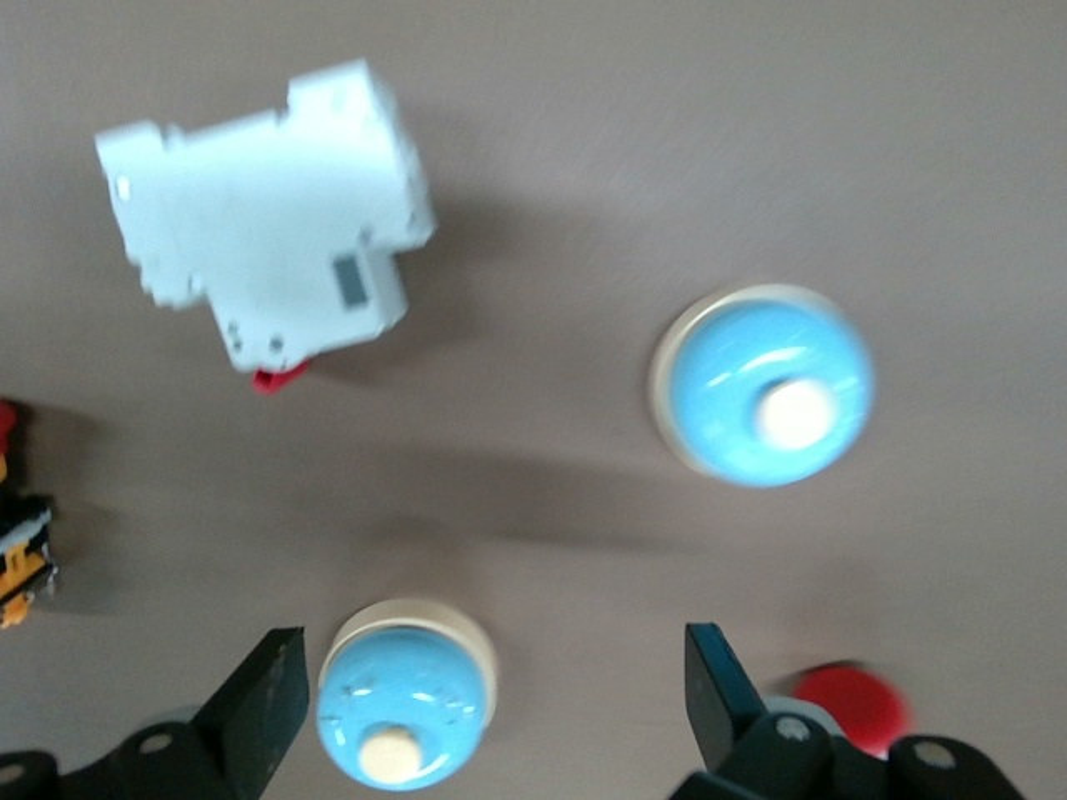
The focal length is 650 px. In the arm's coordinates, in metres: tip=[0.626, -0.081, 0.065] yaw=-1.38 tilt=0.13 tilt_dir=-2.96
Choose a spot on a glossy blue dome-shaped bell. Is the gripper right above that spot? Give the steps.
Glossy blue dome-shaped bell: at (409, 674)
Where the gripper would land: (505, 524)
Error right in the image ~ -0.031 m
Error up in the image ~ -0.041 m
Image right, in the arm's axes = (cos(yaw), sin(yaw)) = (cos(-1.38), sin(-1.38)) = (0.190, -0.982)
Image up, in the arm's axes = (-sin(yaw), cos(yaw)) = (0.982, 0.190)
Move = error right * image right + error up * image up = -0.031 * (0.190, -0.982) + (-0.041) * (0.982, 0.190) = (-0.046, 0.023) m
Target = tip + move = (0.626, -0.081) + (-0.046, 0.023) = (0.580, -0.058) m
Distance to move = sqrt((-0.046)**2 + 0.023**2) = 0.051 m
Lined up (within 0.02 m)? 0.051 >= 0.02, so no
